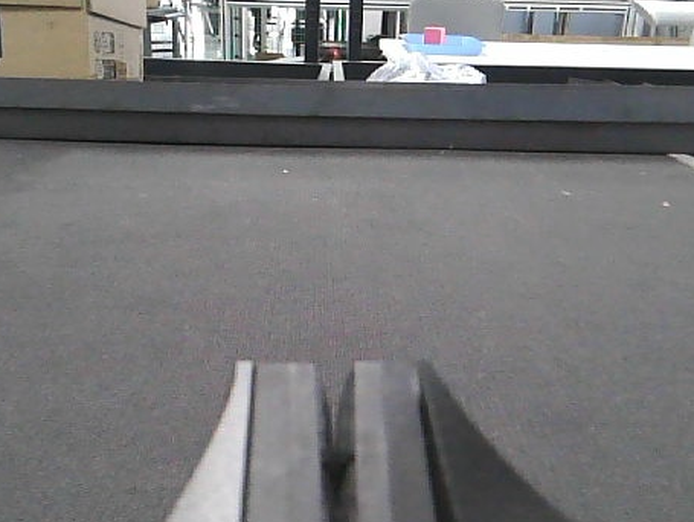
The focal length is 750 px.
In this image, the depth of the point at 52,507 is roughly 13.4 in.
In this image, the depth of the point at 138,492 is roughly 13.8 in.
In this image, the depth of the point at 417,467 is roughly 3.7 in.
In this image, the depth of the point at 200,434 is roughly 15.4 in.
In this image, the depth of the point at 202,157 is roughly 34.4 in.
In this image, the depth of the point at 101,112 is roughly 35.8 in.
